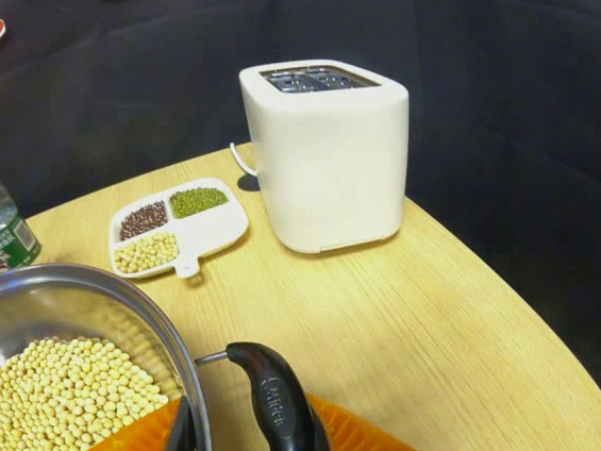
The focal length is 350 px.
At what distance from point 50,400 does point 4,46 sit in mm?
577

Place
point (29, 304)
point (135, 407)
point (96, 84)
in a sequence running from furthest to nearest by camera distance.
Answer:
point (96, 84)
point (29, 304)
point (135, 407)

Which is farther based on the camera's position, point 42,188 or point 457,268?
point 42,188

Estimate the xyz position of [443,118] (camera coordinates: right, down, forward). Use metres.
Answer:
(0.293, -0.243, 0.613)

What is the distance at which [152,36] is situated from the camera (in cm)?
43.9

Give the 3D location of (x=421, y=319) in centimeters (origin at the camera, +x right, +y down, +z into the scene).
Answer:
(9.2, 7.5, 23.1)

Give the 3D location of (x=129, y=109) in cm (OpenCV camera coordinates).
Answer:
(-27.6, -23.1, 49.1)

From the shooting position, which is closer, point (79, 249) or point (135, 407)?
point (135, 407)

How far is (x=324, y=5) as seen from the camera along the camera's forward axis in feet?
1.711

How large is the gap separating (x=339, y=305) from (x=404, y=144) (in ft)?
0.492

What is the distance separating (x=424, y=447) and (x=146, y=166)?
1.984 feet

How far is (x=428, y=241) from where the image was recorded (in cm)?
30.3

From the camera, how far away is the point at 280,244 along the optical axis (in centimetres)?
32.0

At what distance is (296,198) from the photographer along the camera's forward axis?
26.3cm

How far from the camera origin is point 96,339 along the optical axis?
17.8 centimetres

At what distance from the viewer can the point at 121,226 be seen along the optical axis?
0.366 meters

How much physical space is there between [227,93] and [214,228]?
0.359 meters

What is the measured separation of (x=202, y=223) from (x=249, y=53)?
1.315 ft

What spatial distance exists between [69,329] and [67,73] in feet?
1.567

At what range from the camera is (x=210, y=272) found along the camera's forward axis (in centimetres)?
29.6

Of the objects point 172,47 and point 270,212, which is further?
point 172,47

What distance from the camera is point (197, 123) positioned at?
0.567m

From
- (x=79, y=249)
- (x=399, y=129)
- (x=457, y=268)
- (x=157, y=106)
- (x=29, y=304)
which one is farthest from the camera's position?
(x=157, y=106)
